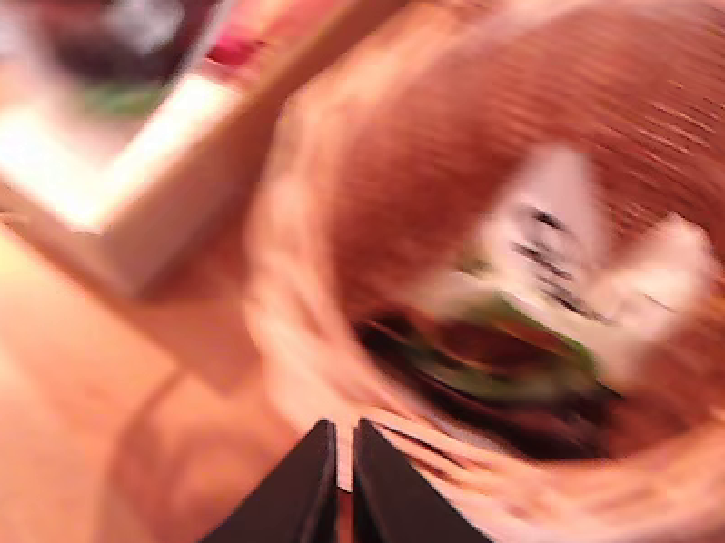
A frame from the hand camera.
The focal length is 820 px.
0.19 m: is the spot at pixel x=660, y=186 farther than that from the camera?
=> yes
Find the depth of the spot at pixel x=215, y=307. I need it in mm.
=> 361 mm
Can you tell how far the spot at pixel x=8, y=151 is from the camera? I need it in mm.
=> 386 mm
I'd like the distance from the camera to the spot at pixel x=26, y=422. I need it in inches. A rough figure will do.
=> 13 in
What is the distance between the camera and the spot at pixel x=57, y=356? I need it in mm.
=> 352 mm
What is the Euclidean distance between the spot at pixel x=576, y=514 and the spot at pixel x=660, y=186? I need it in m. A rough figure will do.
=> 0.19 m
